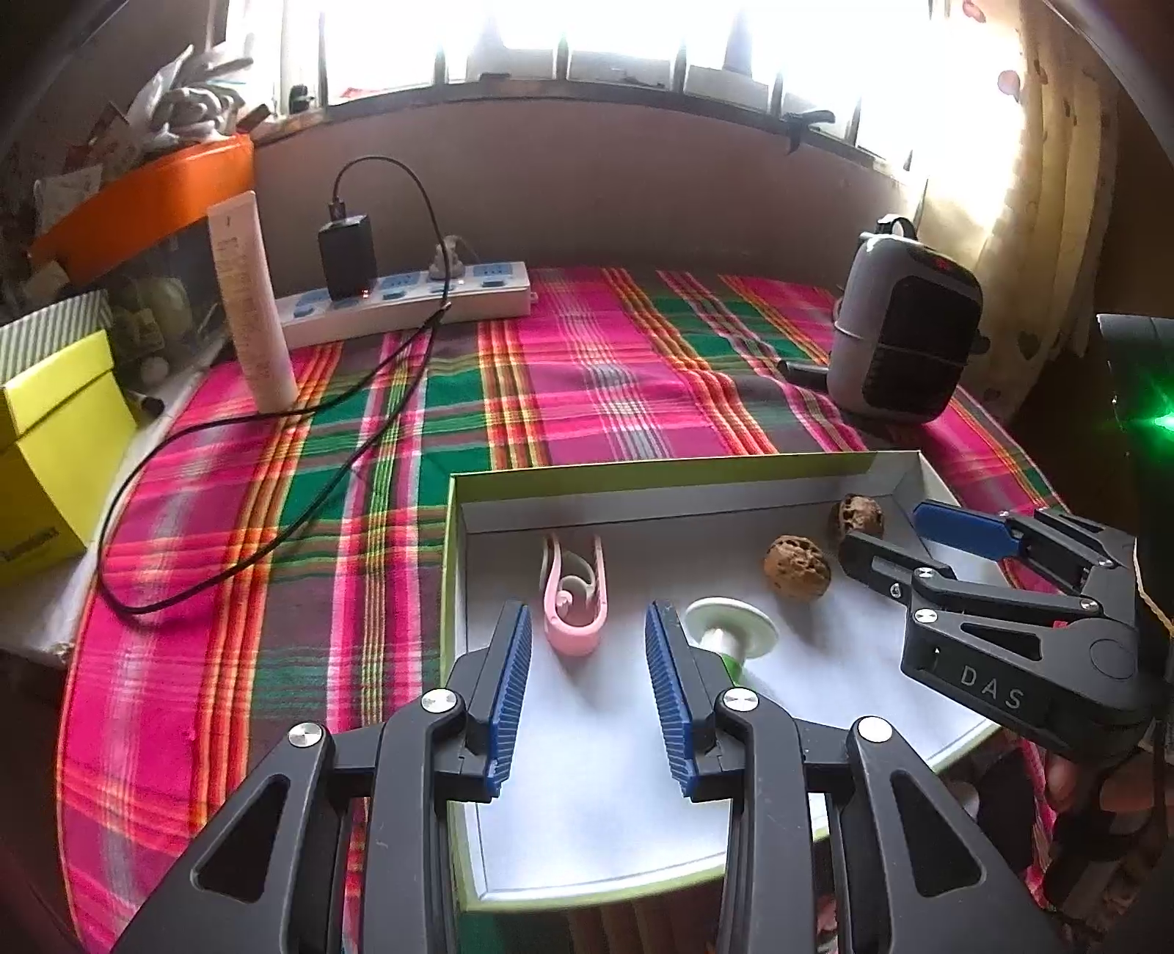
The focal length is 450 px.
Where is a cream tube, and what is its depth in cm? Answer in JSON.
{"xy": [238, 240], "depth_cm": 16.6}
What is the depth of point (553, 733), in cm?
13.6
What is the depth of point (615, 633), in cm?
16.3
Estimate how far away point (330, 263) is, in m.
0.287
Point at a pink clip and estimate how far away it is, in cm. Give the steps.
Pixel: (577, 597)
Opposite edges: (543, 596), (605, 592)
Apparent size = √((605 - 543)² + (596 - 592)²) = 62 px
Physical size ≈ 2.2 cm
Depth = focal length · physical size / apparent size = 450 · 2.2 / 62 = 16.0 cm
